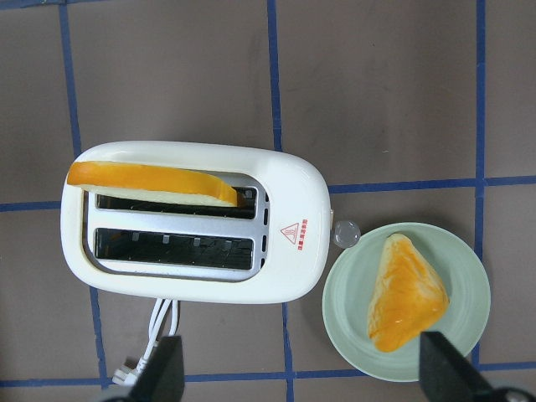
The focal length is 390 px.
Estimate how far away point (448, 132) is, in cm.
45.6
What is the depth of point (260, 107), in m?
0.458
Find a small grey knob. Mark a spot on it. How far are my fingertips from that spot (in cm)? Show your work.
Where the fingertips would meet: pixel (299, 344), depth: about 16.0 cm
Small grey knob: pixel (345, 235), depth: about 32.3 cm
Ahead = object depth - fingertip depth = 32.3 - 16.0 = 16.3 cm
Right of the fingertips: about 5.0 cm
Down from the fingertips: about -2.9 cm
Total distance = sqrt(ahead^2 + right^2 + down^2) = sqrt(16.3^2 + 5.0^2 + (-2.9)^2) = 17.3 cm
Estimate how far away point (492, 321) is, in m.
0.484
